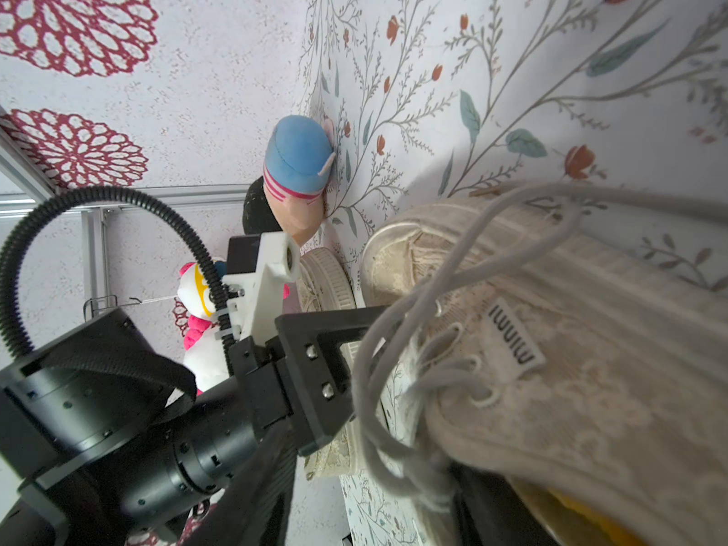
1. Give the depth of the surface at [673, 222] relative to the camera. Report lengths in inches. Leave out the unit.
4
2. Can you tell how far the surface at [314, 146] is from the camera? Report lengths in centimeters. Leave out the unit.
33
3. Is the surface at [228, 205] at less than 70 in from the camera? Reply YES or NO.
YES
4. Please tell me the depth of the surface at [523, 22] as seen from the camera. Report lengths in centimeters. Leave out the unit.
13
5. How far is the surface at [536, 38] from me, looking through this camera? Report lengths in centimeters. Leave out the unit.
13
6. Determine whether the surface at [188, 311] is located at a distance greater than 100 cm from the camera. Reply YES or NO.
NO
